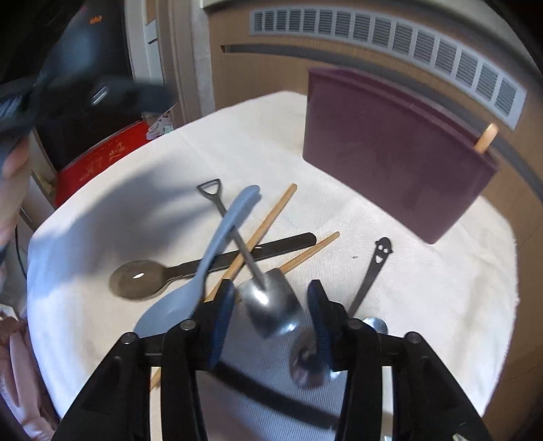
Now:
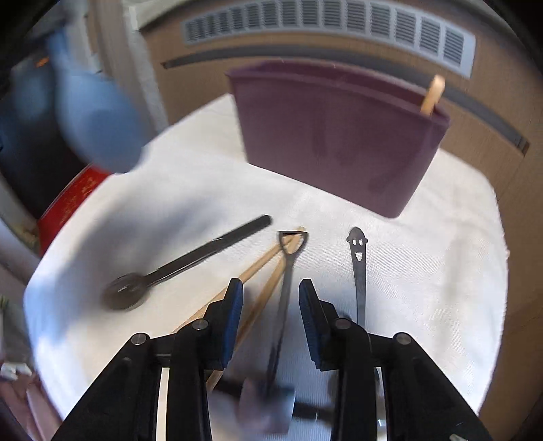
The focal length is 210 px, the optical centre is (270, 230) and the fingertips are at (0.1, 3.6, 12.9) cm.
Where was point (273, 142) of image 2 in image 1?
[337, 147]
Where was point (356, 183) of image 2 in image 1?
[403, 202]
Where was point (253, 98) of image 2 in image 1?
[328, 99]
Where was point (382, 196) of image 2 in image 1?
[424, 221]
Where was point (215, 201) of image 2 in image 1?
[271, 190]
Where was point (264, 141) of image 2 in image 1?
[326, 143]
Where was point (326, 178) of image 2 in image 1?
[378, 192]
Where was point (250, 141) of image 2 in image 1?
[312, 140]
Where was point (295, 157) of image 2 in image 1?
[355, 167]
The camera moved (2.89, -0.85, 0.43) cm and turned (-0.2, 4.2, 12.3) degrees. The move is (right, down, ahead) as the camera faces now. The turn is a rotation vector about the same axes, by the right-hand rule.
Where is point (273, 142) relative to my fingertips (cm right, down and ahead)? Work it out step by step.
Match in image 1: (337, 147)
Lens distortion: too large to triangulate
Depth by eye ≈ 17.3 cm
Right of the camera ≈ 0.2 cm
Down from the camera ≈ -7.7 cm
Offset = (right, down, depth) - fingertips = (0.2, -7.7, 17.3) - (0.1, 3.6, 12.9) = (0.1, -11.3, 4.4) cm
Would closing now pinch that exact spot? no
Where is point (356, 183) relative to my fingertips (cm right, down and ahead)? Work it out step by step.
Match in image 1: (403, 202)
Lens distortion: too large to triangulate
Depth by eye ≈ 15.6 cm
Right of the camera ≈ 6.9 cm
Down from the camera ≈ -3.8 cm
Offset = (right, down, depth) - fingertips = (6.9, -3.8, 15.6) - (0.1, 3.6, 12.9) = (6.8, -7.4, 2.7) cm
Would closing now pinch that exact spot? no
